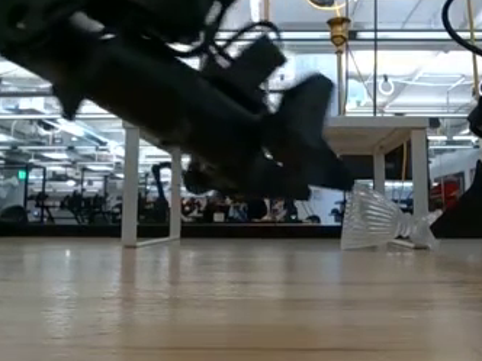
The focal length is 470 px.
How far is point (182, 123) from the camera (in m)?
0.318
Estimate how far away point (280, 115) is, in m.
0.287
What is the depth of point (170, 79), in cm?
31.4
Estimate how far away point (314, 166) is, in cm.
34.5
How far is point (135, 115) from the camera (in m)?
0.317
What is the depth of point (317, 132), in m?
0.285
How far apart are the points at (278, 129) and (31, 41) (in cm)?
17.4
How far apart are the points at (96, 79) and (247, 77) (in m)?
0.104
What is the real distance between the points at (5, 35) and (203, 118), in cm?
13.5
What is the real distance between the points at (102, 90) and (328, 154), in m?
0.164
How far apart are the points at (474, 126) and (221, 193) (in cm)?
21.1
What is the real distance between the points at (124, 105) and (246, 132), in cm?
8.4
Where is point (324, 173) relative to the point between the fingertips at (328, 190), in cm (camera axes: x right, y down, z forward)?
-0.9, -1.5, -5.0
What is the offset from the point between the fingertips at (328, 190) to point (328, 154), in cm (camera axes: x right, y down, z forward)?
-0.5, -2.9, -4.6
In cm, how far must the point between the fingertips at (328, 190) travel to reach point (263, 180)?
5.6
